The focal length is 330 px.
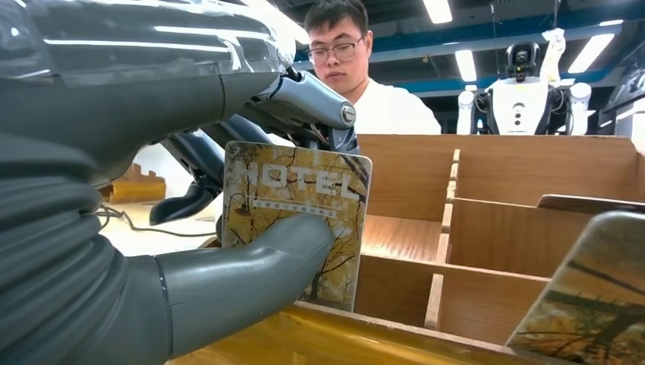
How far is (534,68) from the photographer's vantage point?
1906 mm

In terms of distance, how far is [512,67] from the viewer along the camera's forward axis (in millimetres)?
1987
